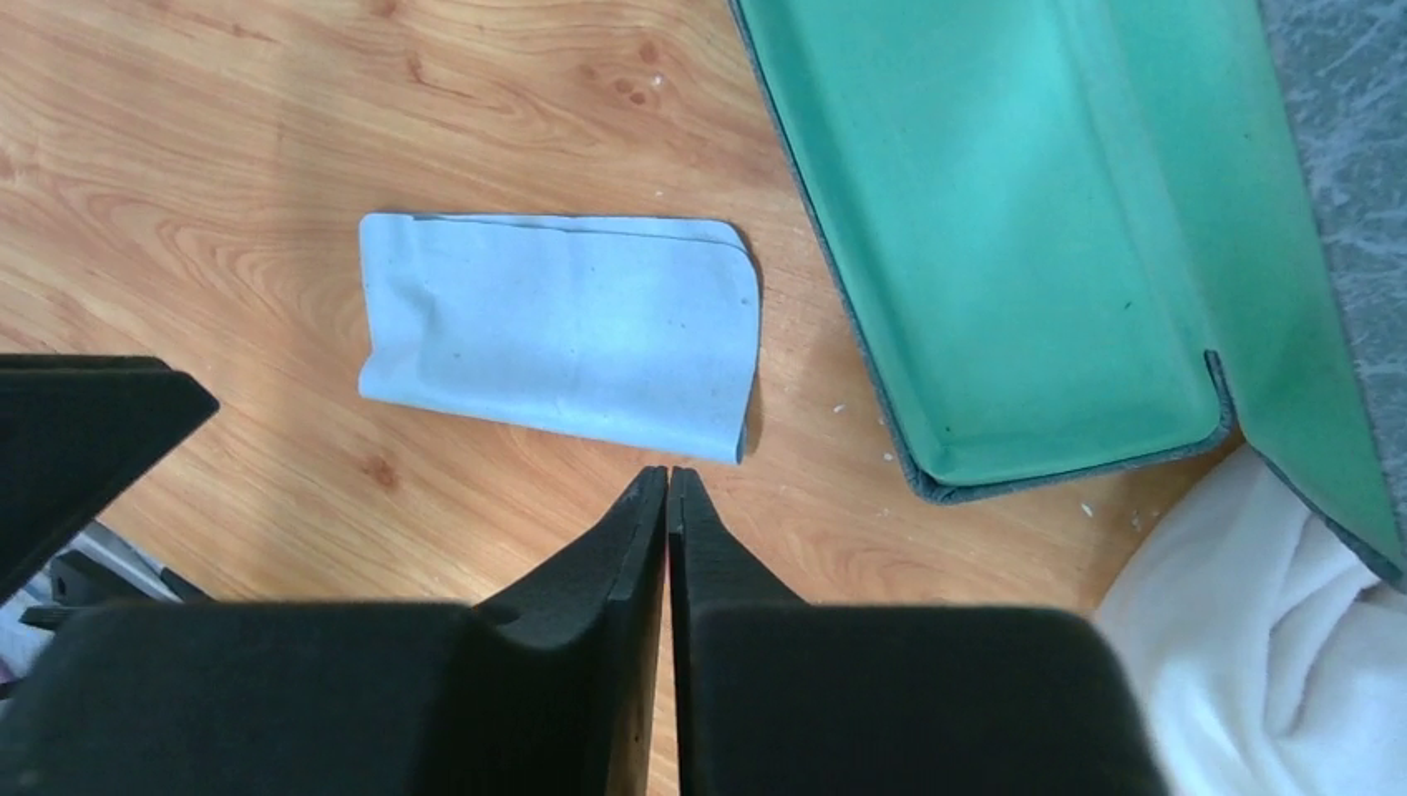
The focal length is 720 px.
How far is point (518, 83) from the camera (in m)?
0.203
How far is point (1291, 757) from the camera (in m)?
0.118
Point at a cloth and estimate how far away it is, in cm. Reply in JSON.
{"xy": [564, 332], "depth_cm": 21.8}
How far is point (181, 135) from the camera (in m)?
0.261
